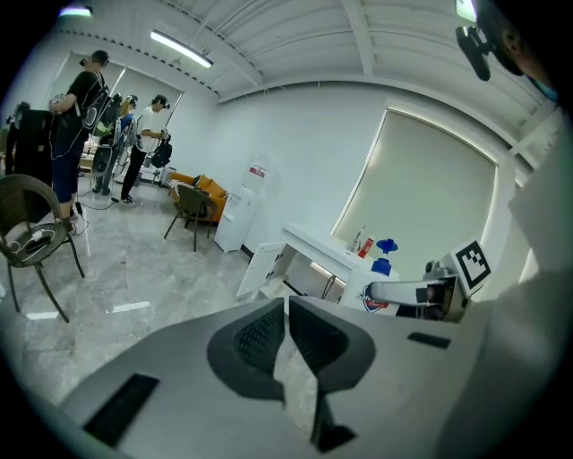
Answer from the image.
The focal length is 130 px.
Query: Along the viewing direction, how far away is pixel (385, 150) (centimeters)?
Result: 122.0 cm
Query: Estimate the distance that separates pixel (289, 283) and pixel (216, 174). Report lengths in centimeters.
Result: 244.2 cm
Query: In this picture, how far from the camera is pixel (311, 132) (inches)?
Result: 60.1 in
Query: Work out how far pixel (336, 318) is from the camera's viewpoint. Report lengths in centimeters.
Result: 6.3 cm
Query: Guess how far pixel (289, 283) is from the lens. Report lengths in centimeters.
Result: 154.4 cm
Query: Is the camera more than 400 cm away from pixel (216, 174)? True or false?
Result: false
